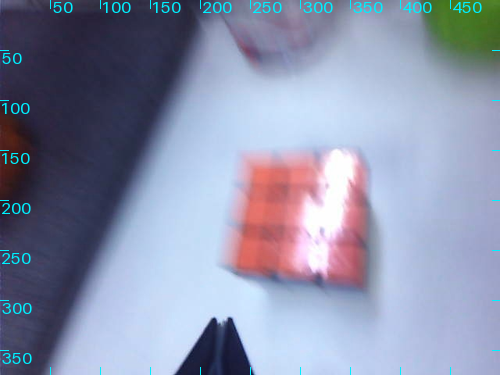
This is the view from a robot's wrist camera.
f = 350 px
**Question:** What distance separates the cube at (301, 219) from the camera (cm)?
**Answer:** 15

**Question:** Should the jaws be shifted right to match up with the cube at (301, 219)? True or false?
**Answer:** True

